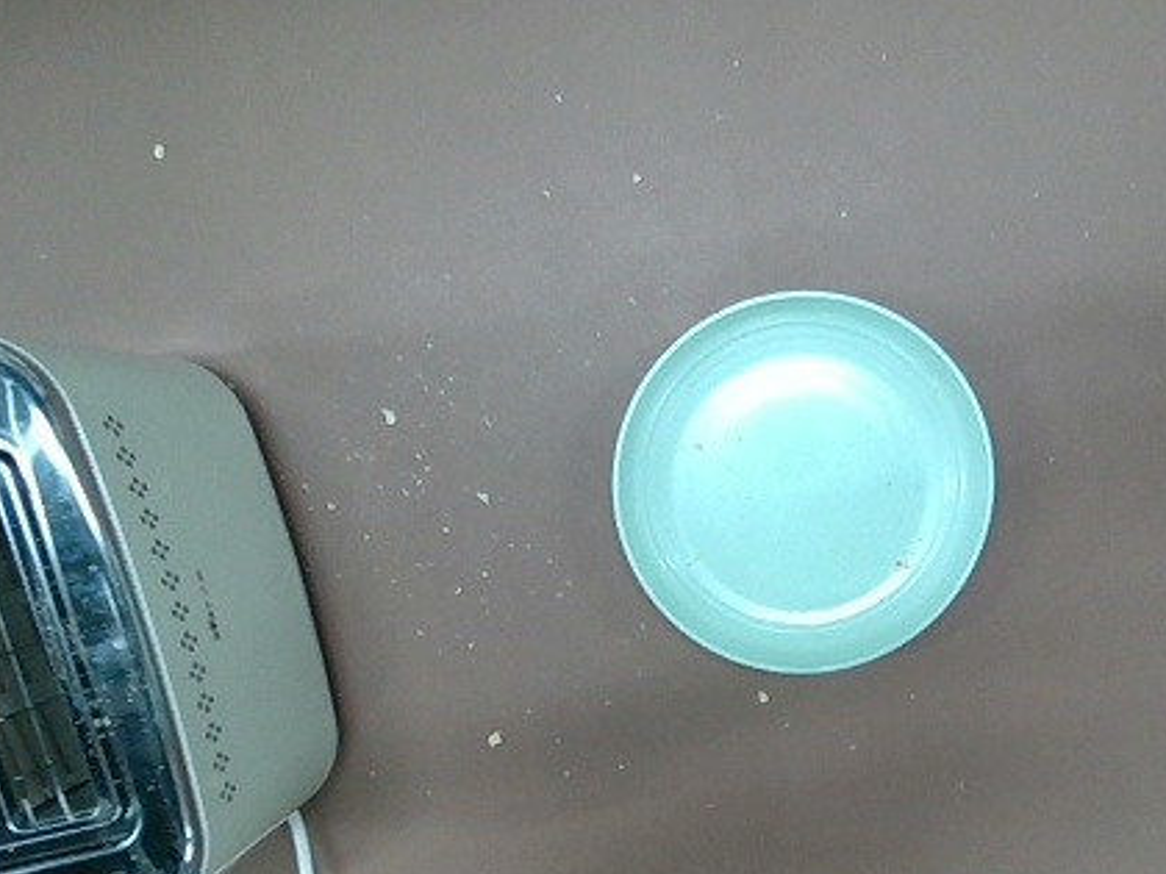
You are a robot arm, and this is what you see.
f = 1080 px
**The blue plate near (806, 450) less wide than 28 centimeters?
[1] Yes
[2] No**
[1] Yes

**From the camera, how far is the blue plate near (806, 450)?
[1] 57.3 centimeters
[2] 30.9 centimeters
[3] 16.7 centimeters**
[1] 57.3 centimeters

**What depth would a depth sensor at the camera report for the toaster?
[1] 14.4 centimeters
[2] 24.1 centimeters
[3] 67.0 centimeters
[4] 40.2 centimeters**
[4] 40.2 centimeters

